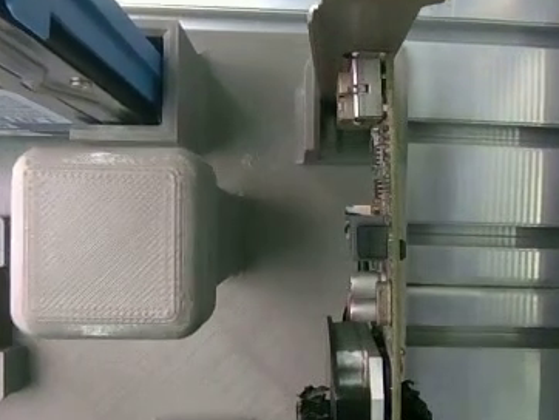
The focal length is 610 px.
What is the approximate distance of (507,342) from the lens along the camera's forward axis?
0.230 m

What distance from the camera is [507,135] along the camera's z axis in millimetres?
232

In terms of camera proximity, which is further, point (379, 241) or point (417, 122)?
point (417, 122)

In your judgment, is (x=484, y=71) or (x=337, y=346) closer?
(x=337, y=346)

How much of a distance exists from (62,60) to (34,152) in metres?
0.045

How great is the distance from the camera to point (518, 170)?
231 mm

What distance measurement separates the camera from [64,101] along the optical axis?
0.553 feet

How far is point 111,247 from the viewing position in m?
0.090

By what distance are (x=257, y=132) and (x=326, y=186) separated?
0.033 metres

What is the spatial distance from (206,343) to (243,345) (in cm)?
1.4

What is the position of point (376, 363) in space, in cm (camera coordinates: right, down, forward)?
(2.2, 3.4, 13.3)

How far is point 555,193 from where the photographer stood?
23.0 cm

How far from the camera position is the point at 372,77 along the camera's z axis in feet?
0.456

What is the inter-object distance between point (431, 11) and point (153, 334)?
18.9 centimetres

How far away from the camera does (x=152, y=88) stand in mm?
189

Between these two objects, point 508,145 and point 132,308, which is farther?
point 508,145

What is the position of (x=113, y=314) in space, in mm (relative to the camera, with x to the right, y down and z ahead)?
(-24, 15, 90)
